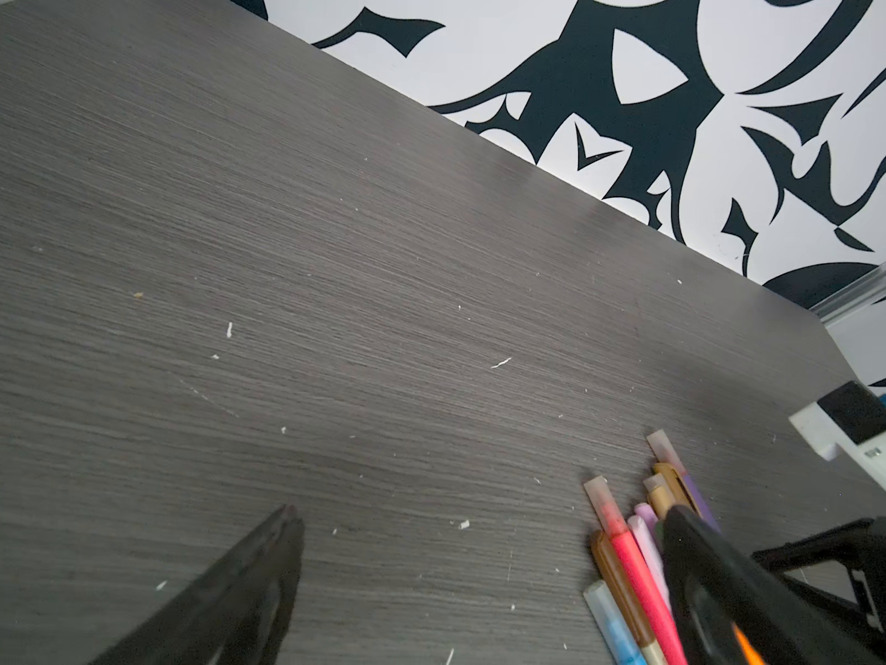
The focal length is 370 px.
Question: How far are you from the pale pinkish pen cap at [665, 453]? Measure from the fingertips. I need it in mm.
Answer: ~283 mm

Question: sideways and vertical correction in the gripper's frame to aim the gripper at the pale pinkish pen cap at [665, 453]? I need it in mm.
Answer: right by 163 mm; down by 153 mm

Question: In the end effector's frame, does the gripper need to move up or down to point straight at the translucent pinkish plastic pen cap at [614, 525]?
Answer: down

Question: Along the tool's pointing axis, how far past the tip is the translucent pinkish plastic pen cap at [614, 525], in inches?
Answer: ~4.1 in

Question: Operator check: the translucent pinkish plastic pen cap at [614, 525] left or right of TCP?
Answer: right

